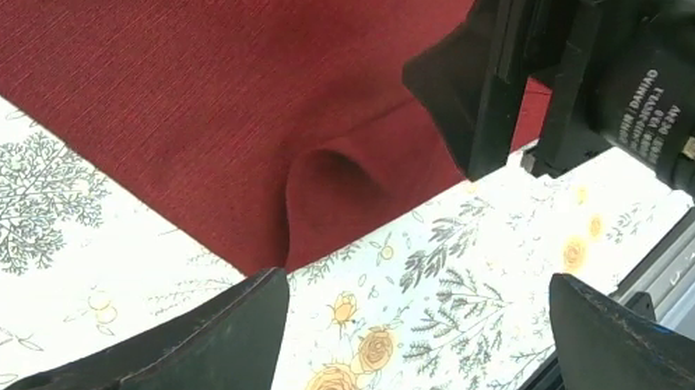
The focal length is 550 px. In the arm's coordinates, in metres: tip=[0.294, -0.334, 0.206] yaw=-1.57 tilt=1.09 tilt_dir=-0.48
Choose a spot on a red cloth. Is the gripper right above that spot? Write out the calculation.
Red cloth: at (210, 31)
Spot straight below the gripper: (192, 259)
Offset right in the image ≈ 0.005 m
Offset up in the image ≈ 0.120 m
Image right, in the arm's axes = (cos(yaw), sin(yaw)) = (cos(-1.57), sin(-1.57)) = (0.001, -1.000)
Image up, in the arm's axes = (-sin(yaw), cos(yaw)) = (1.000, 0.001)
Move = offset right · image right + offset up · image up = 0.005 · (0.001, -1.000) + 0.120 · (1.000, 0.001) = (0.120, -0.005) m
Goal = tip + move = (0.294, -0.334) + (0.120, -0.005) = (0.414, -0.339) m
Distance to move = √(0.120² + (-0.005)²) = 0.120 m
Lined up (within 0.02 m)? 0.120 ≥ 0.02, so no
